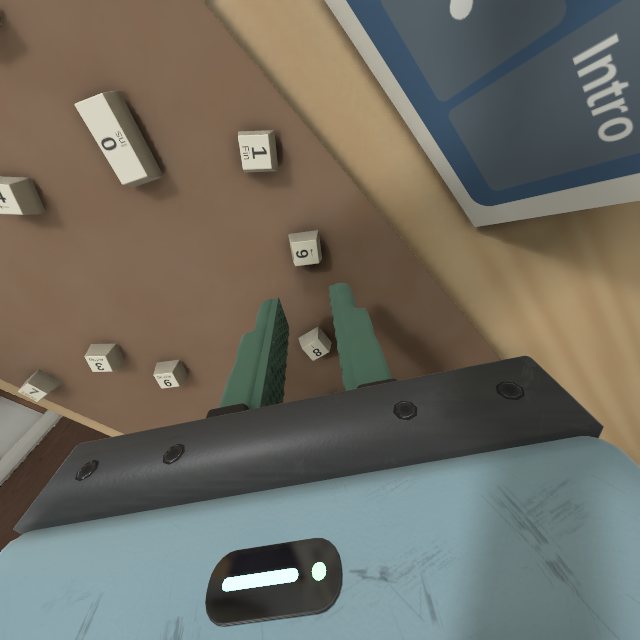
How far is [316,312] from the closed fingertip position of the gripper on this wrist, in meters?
0.04

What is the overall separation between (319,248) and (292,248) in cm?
1.7

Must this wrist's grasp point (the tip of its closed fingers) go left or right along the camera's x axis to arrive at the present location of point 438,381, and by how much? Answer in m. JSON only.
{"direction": "right", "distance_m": 0.032}

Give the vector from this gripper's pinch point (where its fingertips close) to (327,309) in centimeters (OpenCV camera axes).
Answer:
(1.1, 0.0, 4.3)

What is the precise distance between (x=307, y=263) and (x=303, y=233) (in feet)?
0.06

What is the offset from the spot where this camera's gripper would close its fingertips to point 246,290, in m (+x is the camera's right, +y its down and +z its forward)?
(-0.041, -0.012, 0.033)

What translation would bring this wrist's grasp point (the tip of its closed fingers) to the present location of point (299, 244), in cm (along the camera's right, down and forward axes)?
(-0.5, -3.5, 0.6)

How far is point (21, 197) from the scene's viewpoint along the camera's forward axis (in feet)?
0.47

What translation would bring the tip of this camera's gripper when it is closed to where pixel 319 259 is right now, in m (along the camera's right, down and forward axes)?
(0.006, -0.028, 0.013)

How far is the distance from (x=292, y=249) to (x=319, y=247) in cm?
1.7

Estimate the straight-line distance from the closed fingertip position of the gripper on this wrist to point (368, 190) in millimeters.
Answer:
77

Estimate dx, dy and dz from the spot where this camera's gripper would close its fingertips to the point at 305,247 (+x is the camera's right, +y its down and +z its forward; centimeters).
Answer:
(-0.2, -3.4, 0.7)

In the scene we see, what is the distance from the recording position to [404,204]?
0.17 metres

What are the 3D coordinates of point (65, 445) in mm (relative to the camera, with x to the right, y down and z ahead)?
(-1083, 534, 1214)

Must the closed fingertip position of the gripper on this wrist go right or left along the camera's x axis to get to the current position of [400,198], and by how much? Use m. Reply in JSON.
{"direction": "right", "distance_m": 0.053}

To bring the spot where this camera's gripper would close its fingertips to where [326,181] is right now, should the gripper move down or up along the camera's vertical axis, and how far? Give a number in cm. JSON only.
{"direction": "up", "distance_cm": 6.8}

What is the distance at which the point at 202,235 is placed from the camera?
166 millimetres

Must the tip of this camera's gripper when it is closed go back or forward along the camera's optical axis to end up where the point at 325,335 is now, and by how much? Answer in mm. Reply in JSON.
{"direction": "forward", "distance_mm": 53}

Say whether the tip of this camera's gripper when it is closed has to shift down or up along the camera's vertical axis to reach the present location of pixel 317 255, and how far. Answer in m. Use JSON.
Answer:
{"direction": "up", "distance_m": 0.030}

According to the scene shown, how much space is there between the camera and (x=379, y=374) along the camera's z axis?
0.279ft
